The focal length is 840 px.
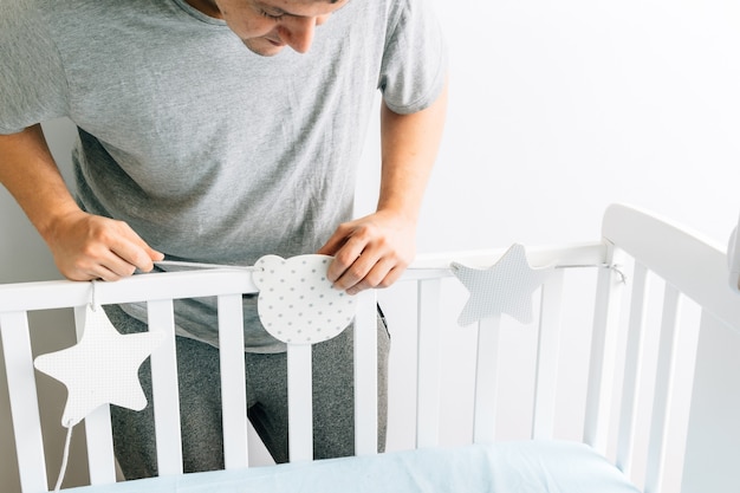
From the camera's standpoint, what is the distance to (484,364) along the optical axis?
96cm

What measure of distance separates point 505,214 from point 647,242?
34 cm

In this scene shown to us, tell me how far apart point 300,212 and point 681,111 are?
593 mm

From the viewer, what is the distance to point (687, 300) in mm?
1332

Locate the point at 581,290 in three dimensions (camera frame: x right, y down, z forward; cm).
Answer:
(32, 7, 128)

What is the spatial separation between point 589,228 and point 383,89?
45 centimetres

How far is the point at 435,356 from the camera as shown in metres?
0.96

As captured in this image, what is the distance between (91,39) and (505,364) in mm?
819

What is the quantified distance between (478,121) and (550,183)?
14cm

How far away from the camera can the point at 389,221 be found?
876 millimetres

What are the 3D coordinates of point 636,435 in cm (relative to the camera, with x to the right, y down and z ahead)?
(43, 31, 137)

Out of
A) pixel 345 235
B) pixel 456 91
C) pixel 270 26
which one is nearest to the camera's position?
pixel 270 26

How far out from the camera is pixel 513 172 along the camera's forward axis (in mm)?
1188

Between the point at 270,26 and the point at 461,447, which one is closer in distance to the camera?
the point at 270,26

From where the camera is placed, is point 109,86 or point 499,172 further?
point 499,172

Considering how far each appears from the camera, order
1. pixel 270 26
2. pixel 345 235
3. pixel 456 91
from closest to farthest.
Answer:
pixel 270 26, pixel 345 235, pixel 456 91

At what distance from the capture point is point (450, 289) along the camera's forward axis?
1255 mm

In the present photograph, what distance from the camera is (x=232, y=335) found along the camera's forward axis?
2.85ft

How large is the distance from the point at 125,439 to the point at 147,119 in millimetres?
411

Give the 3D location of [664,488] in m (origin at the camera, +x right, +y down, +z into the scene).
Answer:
(0.48, 0.40, 1.38)

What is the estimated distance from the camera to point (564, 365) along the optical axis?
4.33ft

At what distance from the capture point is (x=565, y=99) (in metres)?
1.16
